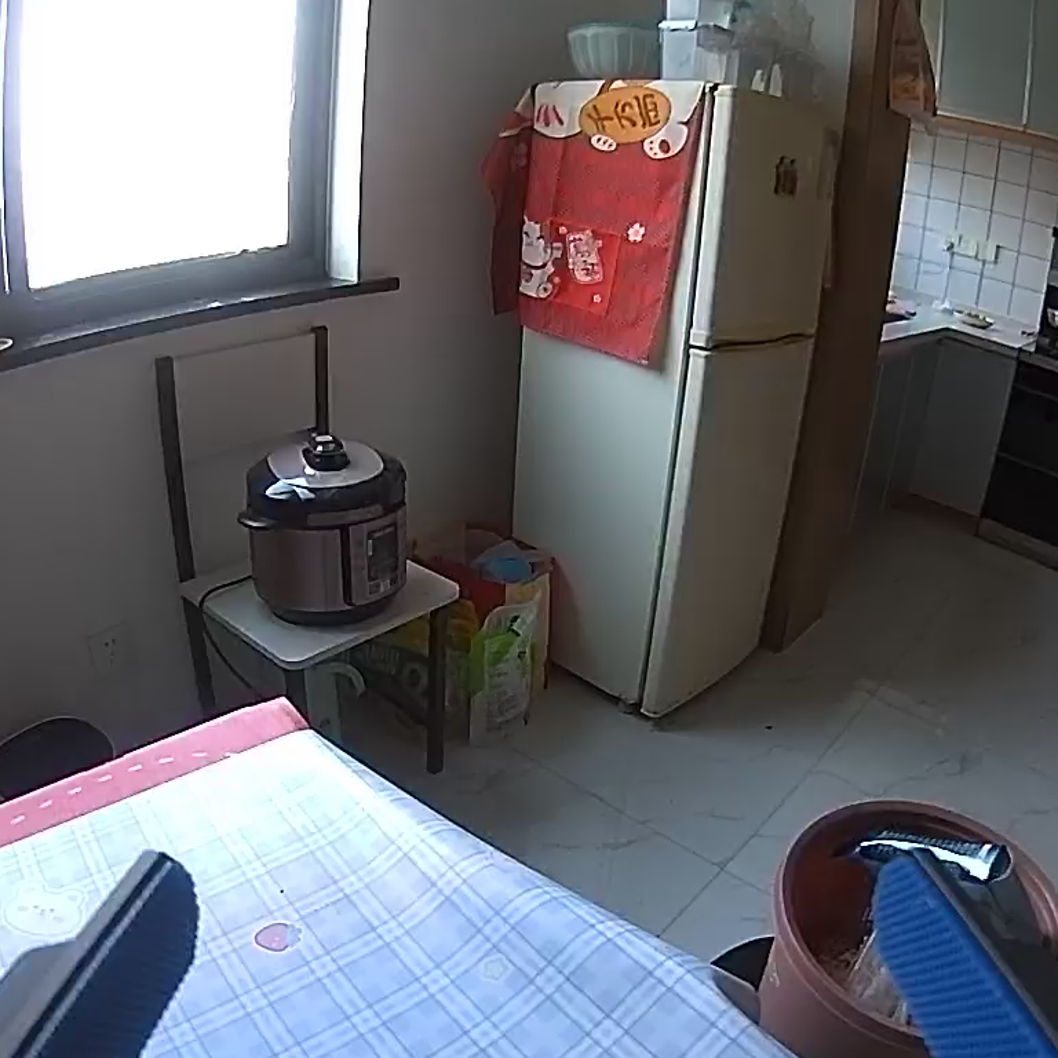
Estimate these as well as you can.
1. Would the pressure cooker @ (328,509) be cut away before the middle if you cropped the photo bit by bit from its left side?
Yes.
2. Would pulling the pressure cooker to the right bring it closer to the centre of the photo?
Yes.
